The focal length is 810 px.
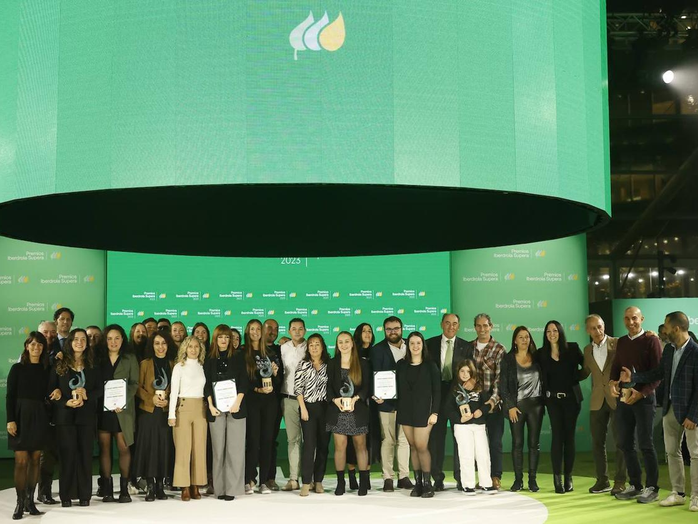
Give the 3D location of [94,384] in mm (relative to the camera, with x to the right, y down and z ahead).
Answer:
(-1943, 936, 6194)

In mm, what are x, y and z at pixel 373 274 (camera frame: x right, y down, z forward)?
(297, 156, 9897)

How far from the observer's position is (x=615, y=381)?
253 inches

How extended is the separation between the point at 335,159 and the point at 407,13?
37 centimetres

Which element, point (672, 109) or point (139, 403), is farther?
point (672, 109)

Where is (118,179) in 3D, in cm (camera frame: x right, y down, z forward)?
(-52, -19, 184)

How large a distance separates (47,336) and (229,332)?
4.81 feet

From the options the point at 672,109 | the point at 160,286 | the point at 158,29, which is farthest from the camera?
the point at 672,109

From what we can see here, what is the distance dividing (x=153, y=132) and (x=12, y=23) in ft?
1.93

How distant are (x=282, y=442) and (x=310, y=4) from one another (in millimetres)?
8784

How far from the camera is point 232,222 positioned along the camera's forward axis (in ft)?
12.0

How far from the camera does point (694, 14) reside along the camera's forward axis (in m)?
12.9

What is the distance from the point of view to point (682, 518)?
5660mm

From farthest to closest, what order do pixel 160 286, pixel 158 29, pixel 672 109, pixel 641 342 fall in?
1. pixel 672 109
2. pixel 160 286
3. pixel 641 342
4. pixel 158 29

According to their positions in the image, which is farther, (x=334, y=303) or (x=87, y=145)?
(x=334, y=303)

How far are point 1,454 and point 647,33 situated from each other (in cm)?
1069

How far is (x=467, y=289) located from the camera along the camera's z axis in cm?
1008

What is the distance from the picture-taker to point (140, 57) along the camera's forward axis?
5.97 feet

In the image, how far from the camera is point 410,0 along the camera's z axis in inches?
71.9

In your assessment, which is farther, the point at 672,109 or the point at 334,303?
the point at 672,109

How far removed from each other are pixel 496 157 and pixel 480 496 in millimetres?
5280

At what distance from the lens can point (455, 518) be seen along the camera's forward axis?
18.9 feet

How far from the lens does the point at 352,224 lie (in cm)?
380
